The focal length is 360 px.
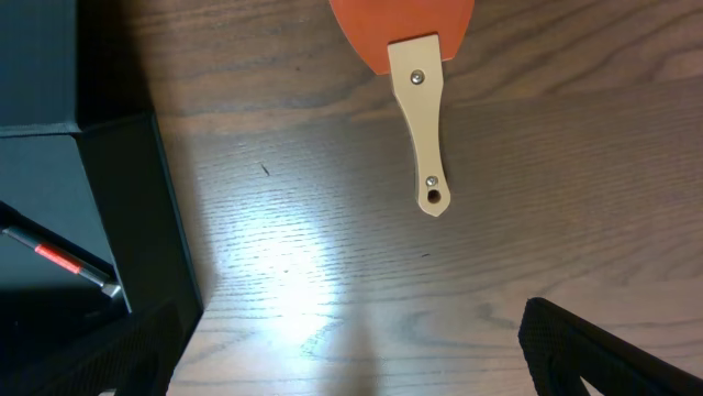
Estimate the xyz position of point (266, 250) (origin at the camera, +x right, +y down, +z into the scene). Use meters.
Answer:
(-0.069, 0.045, 0.300)

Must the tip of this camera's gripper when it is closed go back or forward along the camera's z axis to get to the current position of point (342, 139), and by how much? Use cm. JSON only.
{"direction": "forward", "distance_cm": 17.4}

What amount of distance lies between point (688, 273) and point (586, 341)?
35.9 centimetres

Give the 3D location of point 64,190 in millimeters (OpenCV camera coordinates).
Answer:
(-223, -4, 276)

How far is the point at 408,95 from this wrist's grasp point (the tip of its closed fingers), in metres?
0.185

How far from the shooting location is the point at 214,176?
0.277 meters

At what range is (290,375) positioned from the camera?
0.349 m

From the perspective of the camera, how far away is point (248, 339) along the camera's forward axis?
13.11 inches

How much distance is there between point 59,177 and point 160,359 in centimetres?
26.3

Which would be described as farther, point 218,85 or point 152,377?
point 218,85

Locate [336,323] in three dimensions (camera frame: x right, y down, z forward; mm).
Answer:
(-11, 117, 328)

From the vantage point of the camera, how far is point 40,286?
0.306m

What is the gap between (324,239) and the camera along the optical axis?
29.8cm

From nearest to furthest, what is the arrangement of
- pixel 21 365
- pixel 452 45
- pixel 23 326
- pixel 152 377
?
1. pixel 152 377
2. pixel 452 45
3. pixel 21 365
4. pixel 23 326

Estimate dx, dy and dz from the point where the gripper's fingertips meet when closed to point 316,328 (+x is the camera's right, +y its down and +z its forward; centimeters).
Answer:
(-2.9, 8.7, 23.5)

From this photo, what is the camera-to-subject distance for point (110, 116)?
0.232m

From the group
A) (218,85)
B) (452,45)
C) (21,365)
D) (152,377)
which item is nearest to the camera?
(152,377)

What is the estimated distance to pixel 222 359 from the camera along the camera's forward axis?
341mm

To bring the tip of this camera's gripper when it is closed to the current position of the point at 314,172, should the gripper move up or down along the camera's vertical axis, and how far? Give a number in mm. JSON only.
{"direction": "up", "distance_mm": 54}

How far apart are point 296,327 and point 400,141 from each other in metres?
0.194

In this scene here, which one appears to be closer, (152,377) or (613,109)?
(152,377)

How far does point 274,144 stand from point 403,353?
232 millimetres

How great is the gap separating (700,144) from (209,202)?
38.8 centimetres

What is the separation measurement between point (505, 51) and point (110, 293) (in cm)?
36.6

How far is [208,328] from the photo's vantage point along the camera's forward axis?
0.328 m

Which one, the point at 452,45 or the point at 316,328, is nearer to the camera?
the point at 452,45

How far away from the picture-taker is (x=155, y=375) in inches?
3.32
